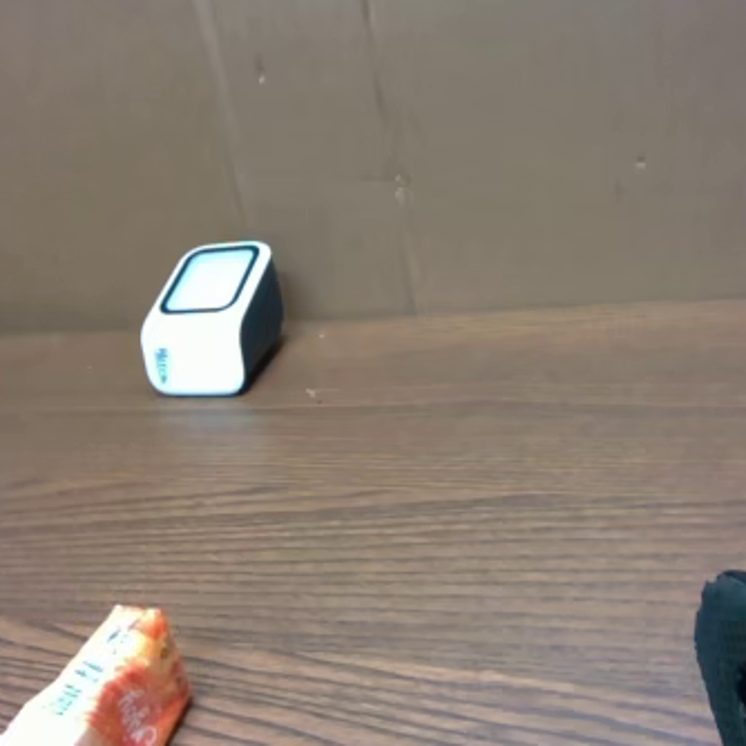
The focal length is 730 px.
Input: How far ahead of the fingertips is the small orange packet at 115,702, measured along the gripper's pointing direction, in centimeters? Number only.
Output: 11.5
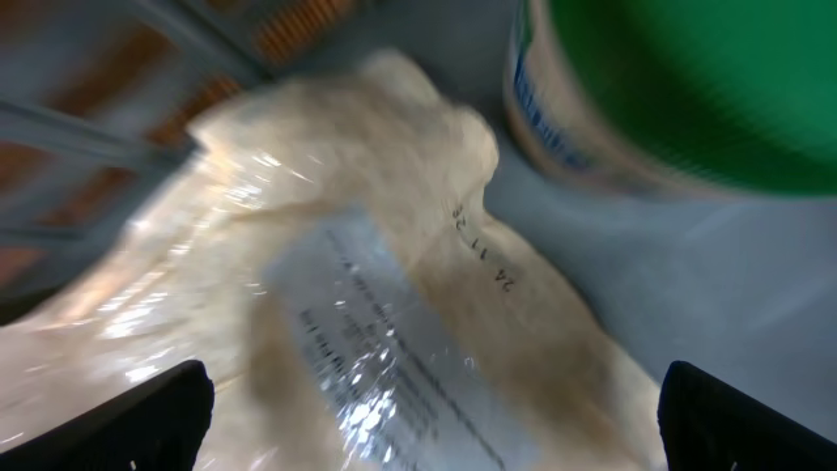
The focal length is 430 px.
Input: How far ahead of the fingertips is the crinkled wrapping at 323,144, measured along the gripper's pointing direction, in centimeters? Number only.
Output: 4.6
